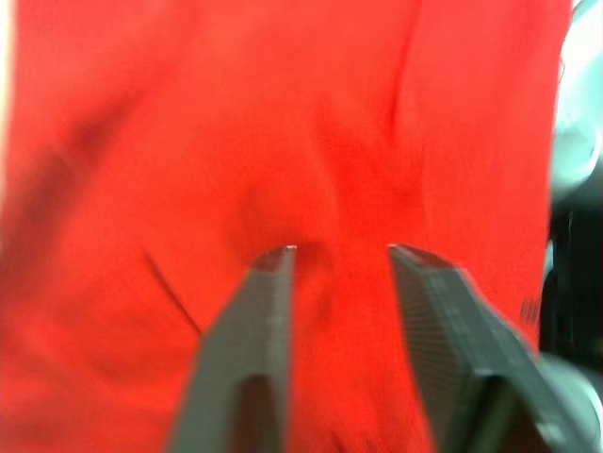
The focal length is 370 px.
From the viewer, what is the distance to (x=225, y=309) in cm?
6.9

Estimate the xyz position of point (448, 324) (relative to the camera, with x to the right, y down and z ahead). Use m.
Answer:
(0.026, 0.017, 0.065)

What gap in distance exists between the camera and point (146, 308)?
10.3cm

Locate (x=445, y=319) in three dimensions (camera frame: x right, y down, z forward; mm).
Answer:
(26, 17, 66)

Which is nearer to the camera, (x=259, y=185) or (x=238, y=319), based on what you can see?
(x=238, y=319)

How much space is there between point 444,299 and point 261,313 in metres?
0.03

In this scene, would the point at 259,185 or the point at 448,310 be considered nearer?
the point at 448,310

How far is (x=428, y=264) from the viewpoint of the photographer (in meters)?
0.08

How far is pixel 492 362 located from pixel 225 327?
0.04 metres

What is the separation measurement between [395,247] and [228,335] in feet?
0.16

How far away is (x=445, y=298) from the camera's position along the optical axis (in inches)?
2.74

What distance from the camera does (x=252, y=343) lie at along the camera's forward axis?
0.06 metres

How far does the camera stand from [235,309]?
6.9 cm

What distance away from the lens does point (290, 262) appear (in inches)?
3.33

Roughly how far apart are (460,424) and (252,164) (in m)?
0.08

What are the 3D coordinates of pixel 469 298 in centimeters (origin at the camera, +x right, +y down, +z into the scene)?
(3.1, 1.4, 6.9)

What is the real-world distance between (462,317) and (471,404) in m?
0.01

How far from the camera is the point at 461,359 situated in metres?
0.06

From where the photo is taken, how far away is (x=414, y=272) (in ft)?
0.26
